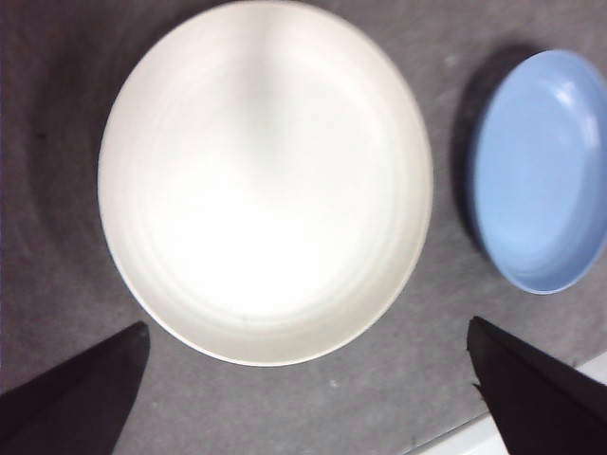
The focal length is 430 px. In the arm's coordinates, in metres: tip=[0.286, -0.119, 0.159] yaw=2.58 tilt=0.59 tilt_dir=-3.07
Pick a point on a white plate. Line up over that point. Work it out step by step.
White plate: at (266, 180)
Where the gripper would land: (198, 276)
Error right in the picture ≈ 0.041 m
Error up in the picture ≈ 0.057 m
Picture right, in the arm's axes = (cos(yaw), sin(yaw)) = (cos(2.58), sin(2.58)) = (-0.846, 0.533)
Picture up, in the arm's axes = (-sin(yaw), cos(yaw)) = (-0.533, -0.846)
Move = error right · picture right + error up · picture up = 0.041 · (-0.846, 0.533) + 0.057 · (-0.533, -0.846) = (-0.065, -0.026) m
Target = tip + move = (0.286, -0.119) + (-0.065, -0.026) = (0.221, -0.145) m
Distance to move = √((-0.065)² + (-0.026)²) = 0.070 m
Lined up before moving (within 0.02 m)? 0.070 ≥ 0.02, so no
